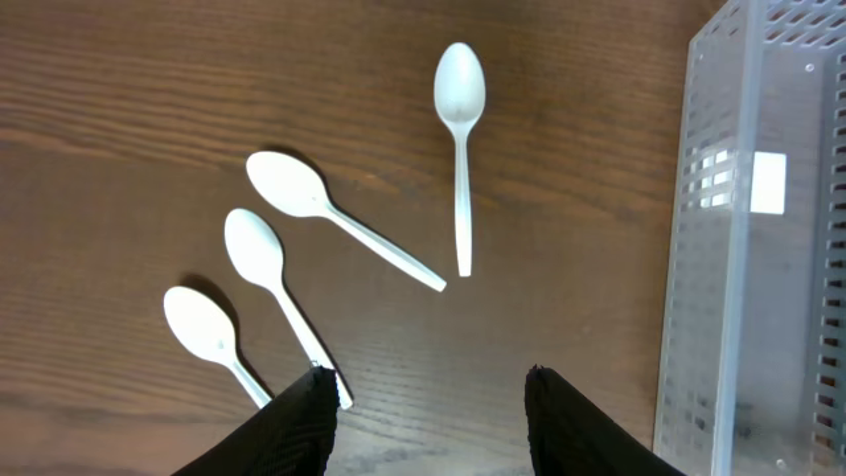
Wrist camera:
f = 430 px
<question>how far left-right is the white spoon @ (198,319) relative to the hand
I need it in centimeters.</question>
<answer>16.5 centimeters left.</answer>
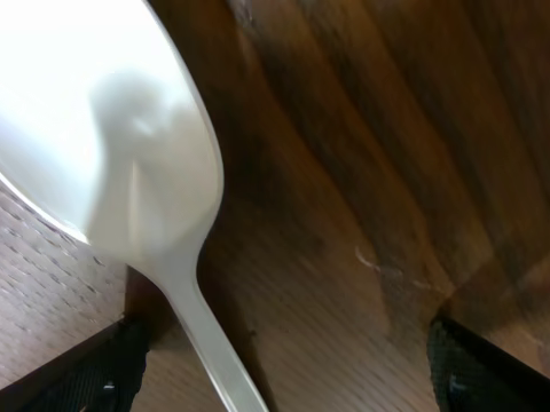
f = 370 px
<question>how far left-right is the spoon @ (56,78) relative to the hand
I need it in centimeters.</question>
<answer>3.5 centimeters left.</answer>
